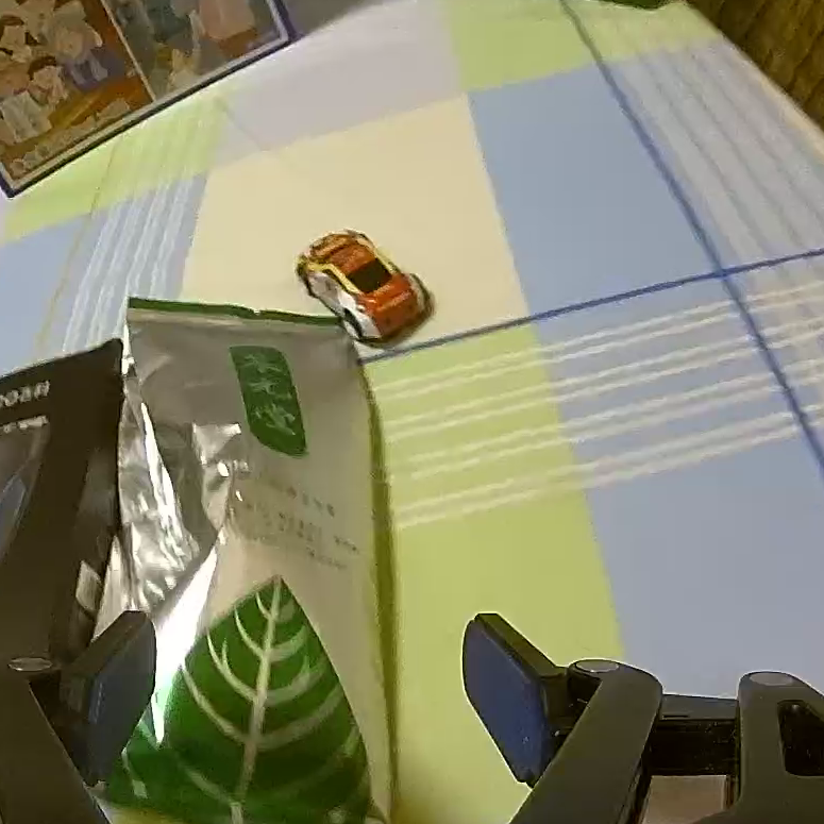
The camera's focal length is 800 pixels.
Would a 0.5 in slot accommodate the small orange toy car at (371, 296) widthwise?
No.

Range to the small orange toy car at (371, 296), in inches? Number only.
11

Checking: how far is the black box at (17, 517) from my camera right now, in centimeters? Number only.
24

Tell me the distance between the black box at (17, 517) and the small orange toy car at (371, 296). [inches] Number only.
6

